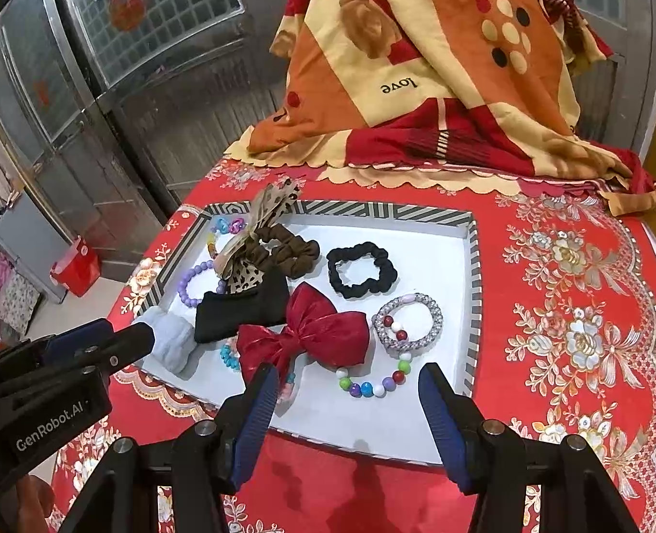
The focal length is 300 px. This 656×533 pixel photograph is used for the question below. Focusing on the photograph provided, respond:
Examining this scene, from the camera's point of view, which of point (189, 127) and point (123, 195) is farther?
point (123, 195)

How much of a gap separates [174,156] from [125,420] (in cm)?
96.7

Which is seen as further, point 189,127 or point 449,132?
point 189,127

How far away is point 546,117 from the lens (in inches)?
12.97

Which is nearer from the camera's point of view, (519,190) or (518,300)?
(518,300)

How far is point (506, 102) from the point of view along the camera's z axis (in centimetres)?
33.3

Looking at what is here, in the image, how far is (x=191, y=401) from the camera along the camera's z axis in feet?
0.791

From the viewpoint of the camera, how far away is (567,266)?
0.799 ft

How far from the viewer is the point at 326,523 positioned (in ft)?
0.512

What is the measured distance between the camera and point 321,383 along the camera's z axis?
0.747ft

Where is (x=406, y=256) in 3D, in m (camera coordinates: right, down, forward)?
(0.079, -0.010, 0.291)

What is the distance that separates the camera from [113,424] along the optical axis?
0.236m

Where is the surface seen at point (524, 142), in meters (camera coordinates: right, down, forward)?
(0.281, -0.190, 0.337)

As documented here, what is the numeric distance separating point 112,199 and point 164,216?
36.2cm

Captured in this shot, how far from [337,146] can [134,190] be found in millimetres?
1039

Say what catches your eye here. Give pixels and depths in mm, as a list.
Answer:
- red bow [312,333]: 229 mm

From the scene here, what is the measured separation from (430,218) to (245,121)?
0.688 metres

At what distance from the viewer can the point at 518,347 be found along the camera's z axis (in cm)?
20.9
